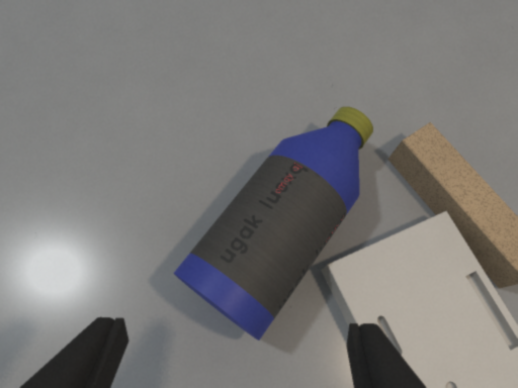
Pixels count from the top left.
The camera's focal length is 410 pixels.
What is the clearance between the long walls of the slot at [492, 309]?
about 0.008 m
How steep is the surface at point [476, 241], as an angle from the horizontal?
about 90 deg
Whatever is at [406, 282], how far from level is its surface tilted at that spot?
about 0 deg
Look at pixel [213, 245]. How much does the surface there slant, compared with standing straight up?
about 53 deg
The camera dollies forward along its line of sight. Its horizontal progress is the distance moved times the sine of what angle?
about 20 deg
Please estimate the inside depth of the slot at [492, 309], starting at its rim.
about 0.007 m
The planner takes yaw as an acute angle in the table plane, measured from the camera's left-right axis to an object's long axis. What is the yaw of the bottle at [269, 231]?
about 54 deg
